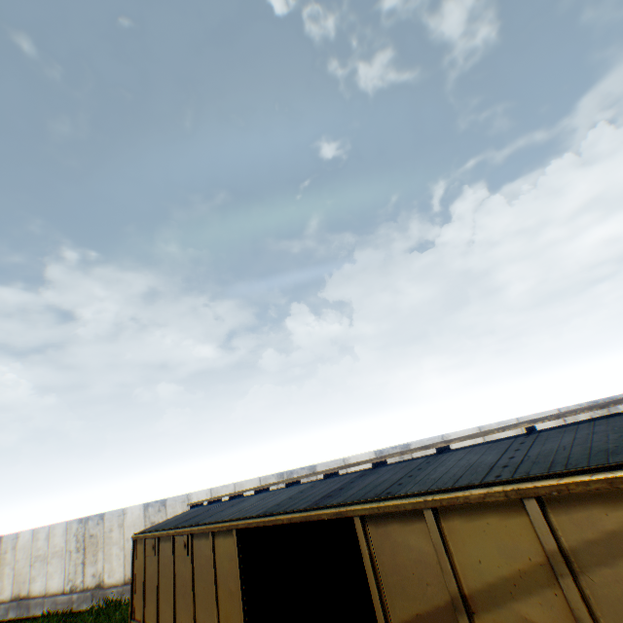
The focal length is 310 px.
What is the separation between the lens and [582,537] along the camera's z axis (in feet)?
6.93

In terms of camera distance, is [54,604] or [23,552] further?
[23,552]

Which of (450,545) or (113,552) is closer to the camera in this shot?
(450,545)

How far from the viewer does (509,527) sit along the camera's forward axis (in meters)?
2.41

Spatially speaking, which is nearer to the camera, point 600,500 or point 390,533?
point 600,500

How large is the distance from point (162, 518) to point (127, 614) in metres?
3.09

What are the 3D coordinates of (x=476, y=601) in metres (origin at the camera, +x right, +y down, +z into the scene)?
(1.32, 2.31, 2.49)

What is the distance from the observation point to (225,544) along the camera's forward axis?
5.08 m

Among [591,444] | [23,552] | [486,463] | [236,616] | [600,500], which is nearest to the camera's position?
[600,500]

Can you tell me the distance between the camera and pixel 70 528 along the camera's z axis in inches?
604

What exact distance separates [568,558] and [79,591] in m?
20.5

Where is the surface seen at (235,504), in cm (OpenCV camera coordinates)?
(-159, 402, 649)

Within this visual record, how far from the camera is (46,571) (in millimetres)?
15133

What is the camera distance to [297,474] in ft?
40.2

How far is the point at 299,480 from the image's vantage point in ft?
21.3

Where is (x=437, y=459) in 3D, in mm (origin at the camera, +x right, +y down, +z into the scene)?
(1597, 1881, 3947)

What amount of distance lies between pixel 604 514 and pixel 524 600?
2.92ft

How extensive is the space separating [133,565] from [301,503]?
651 cm

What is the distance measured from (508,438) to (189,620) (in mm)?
6234

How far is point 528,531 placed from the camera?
2324mm

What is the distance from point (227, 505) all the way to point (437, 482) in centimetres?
547

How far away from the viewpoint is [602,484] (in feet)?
6.67

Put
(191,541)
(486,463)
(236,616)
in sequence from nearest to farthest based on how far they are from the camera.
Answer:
(486,463)
(236,616)
(191,541)
